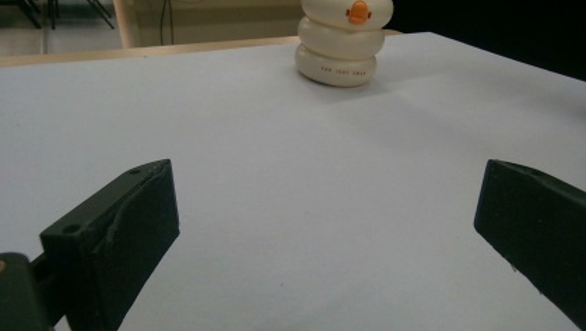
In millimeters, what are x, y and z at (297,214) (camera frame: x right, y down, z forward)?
(3, 31, 192)

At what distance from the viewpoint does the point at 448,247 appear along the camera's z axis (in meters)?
0.183

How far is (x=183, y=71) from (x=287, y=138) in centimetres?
17.6

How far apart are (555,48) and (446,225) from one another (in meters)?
0.672

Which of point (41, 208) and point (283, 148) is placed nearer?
point (41, 208)

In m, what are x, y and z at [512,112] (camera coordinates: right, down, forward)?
(0.265, -0.064, 0.363)

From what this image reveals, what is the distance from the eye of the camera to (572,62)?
23.82 inches

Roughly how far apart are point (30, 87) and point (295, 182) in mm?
271

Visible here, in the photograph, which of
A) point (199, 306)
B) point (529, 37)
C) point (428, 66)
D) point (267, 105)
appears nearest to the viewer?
point (199, 306)

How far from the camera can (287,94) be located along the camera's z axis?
1.089 feet

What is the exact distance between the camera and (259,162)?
0.230m

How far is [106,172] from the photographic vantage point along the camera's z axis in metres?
0.203

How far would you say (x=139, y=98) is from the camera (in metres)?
0.290

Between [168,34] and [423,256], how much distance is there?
5.133 feet

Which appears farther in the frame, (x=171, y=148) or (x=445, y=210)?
(x=171, y=148)

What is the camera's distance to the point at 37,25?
2.591m

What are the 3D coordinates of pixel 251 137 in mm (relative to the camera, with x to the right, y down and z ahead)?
(-35, -23, 255)

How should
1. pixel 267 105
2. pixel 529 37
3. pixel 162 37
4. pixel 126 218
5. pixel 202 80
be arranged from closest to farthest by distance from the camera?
pixel 126 218 → pixel 267 105 → pixel 202 80 → pixel 529 37 → pixel 162 37

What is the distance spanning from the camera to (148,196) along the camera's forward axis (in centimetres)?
7.8

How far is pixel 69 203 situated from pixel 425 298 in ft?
0.678

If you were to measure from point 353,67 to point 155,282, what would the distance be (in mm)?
292

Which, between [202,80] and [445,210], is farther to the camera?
[202,80]

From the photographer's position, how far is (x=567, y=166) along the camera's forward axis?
0.900 ft
